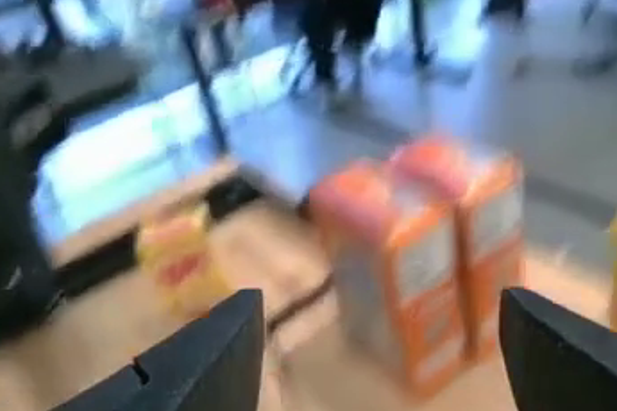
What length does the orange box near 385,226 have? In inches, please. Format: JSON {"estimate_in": 5.5}
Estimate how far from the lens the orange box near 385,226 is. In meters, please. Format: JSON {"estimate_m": 0.278}
